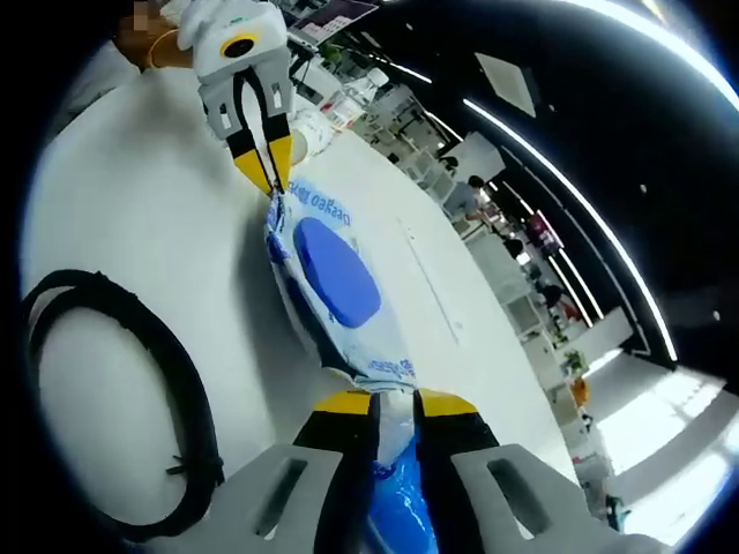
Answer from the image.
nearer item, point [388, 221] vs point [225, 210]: point [225, 210]
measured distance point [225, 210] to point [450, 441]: 225 millimeters
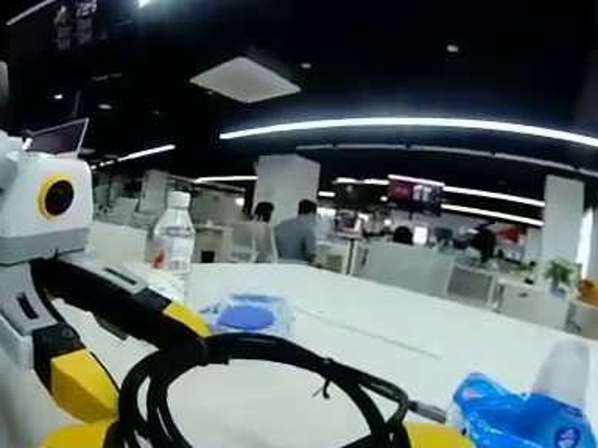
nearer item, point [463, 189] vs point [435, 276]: point [435, 276]
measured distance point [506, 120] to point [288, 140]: 3526 millimeters
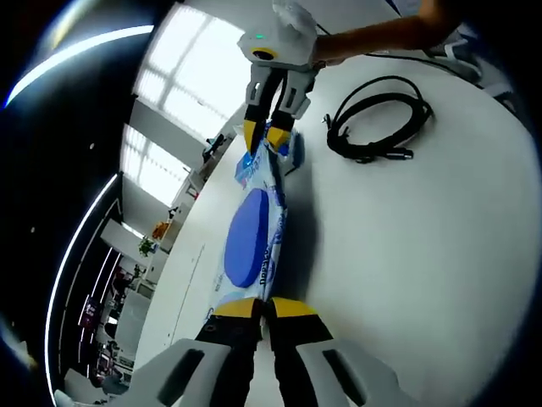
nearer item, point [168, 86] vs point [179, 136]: point [168, 86]
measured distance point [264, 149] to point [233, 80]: 2309 millimeters
